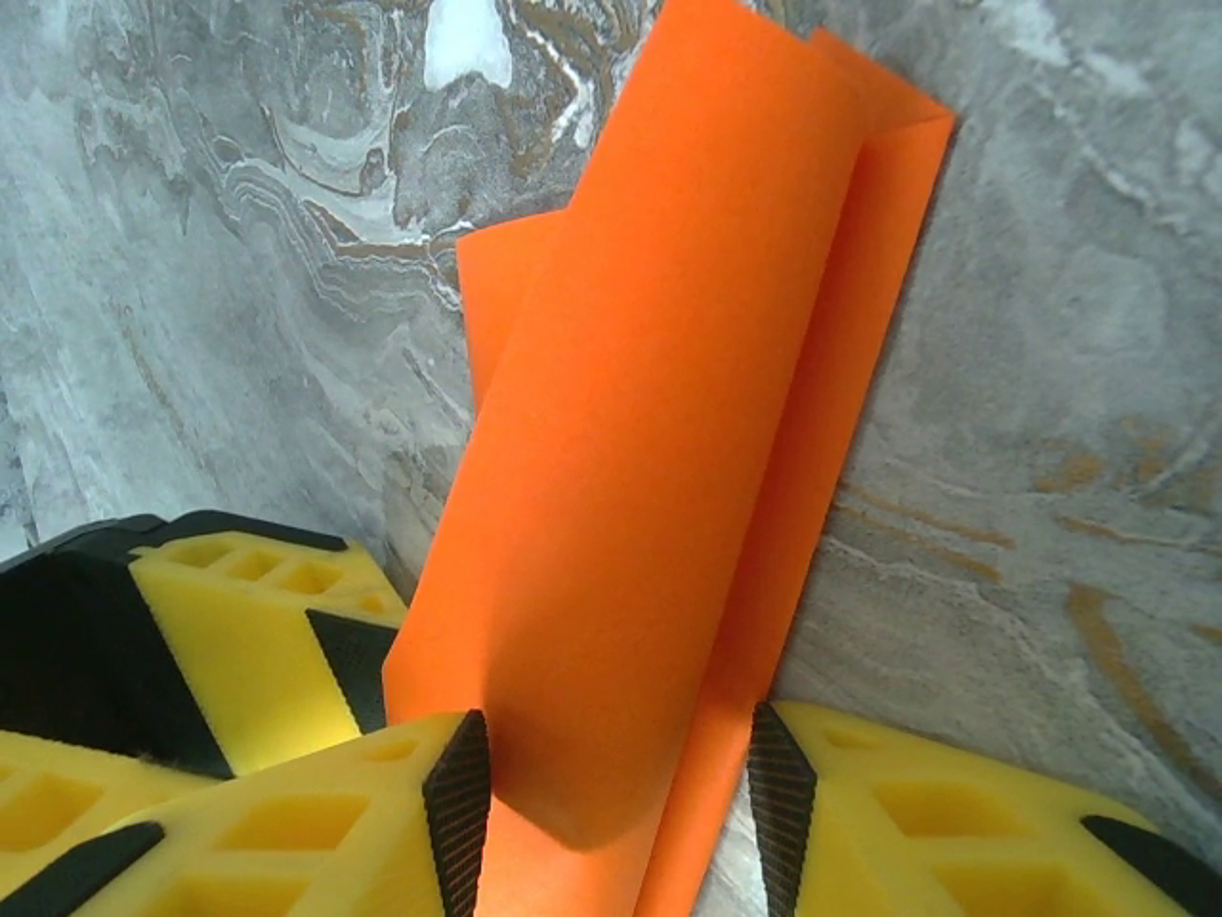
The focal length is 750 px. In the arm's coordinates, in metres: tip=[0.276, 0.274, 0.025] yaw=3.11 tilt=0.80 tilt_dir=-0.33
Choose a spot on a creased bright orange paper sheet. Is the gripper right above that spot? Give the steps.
Creased bright orange paper sheet: pixel (676, 333)
Where the gripper would land: (622, 741)
Gap right in the image: about 0.011 m
Gap up in the image: about 0.051 m
Image right, in the arm's axes = (cos(yaw), sin(yaw)) = (cos(3.11), sin(3.11)) = (-1.000, 0.032)
Image up, in the arm's axes = (-sin(yaw), cos(yaw)) = (-0.032, -1.000)
Move = gap right * image right + gap up * image up = 0.011 * (-1.000, 0.032) + 0.051 * (-0.032, -1.000) = (-0.013, -0.051) m
Goal = tip + move = (0.276, 0.274) + (-0.013, -0.051) = (0.263, 0.223) m
Distance to move = sqrt((-0.013)^2 + (-0.051)^2) = 0.053 m
Lined up (within 0.02 m)? 0.053 >= 0.02, so no
